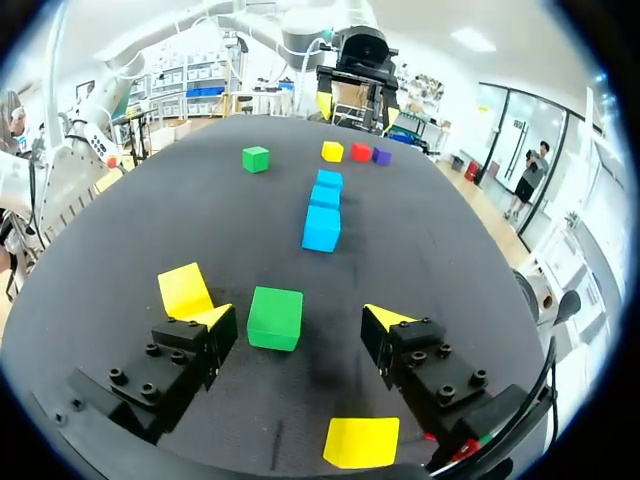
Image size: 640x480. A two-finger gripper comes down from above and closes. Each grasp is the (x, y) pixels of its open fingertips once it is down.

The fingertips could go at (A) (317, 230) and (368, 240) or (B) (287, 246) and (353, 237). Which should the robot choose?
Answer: B

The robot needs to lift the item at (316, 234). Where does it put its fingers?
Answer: [[292, 229], [346, 240]]

